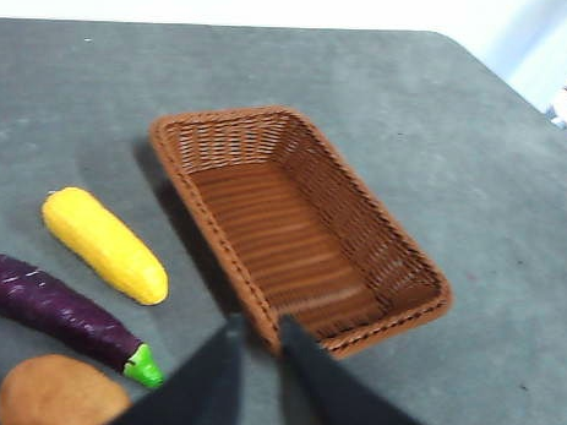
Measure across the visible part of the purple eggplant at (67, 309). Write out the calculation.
Physical size ≈ 3.3 cm
Opposite edges: (55, 336), (76, 293)
Size in the image = √((76 − 55)² + (336 − 293)²) = 48 px
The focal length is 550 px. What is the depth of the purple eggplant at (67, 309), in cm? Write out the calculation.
Depth = focal length × physical size ÷ size in the image = 550 × 3.3 ÷ 48 = 37.8 cm
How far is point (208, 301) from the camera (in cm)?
49.0
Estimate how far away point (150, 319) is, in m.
0.459
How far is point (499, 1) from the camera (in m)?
1.122
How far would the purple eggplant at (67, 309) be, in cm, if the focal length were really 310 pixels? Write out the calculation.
Depth = focal length × physical size ÷ size in the image = 310 × 3.3 ÷ 48 = 21.3 cm
